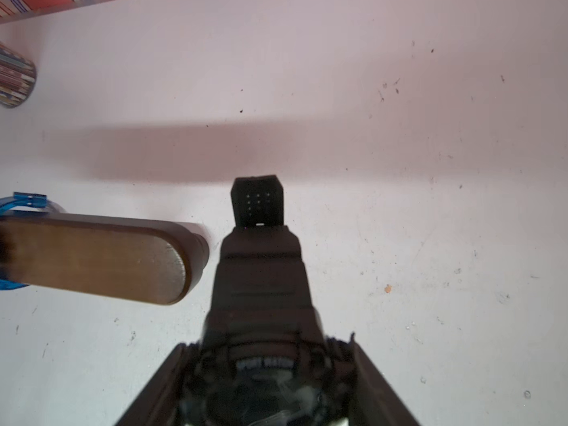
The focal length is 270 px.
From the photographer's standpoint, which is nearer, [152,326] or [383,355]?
[383,355]

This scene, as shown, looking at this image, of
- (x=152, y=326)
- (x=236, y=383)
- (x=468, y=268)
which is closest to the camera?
(x=236, y=383)

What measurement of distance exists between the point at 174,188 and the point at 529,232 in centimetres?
37.6

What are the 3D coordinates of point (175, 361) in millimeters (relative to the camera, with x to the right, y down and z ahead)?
(-31, 39, 76)

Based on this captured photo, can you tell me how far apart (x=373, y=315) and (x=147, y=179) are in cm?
31.0

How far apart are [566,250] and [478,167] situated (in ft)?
0.31

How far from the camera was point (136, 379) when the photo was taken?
0.31 m

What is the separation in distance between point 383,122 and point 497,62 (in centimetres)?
12.4

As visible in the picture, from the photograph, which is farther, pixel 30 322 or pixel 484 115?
pixel 30 322

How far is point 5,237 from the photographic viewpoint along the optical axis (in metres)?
0.18

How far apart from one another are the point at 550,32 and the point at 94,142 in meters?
0.56

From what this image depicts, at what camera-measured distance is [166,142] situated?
1.149 ft

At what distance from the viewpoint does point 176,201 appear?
335 millimetres

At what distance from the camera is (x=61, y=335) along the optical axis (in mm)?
337

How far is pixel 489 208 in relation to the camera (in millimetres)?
270

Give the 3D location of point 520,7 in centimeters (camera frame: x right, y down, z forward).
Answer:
(24.8, -20.1, 29.2)

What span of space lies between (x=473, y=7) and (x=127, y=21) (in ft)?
1.52

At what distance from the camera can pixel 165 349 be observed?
12.15 inches

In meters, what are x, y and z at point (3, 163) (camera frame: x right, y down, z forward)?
(-0.446, -0.073, 0.402)

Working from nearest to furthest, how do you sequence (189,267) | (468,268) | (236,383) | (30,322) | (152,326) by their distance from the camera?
(236,383) → (189,267) → (468,268) → (152,326) → (30,322)

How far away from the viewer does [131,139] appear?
36.2 centimetres

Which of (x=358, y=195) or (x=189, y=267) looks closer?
(x=189, y=267)

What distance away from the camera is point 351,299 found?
28.1 cm
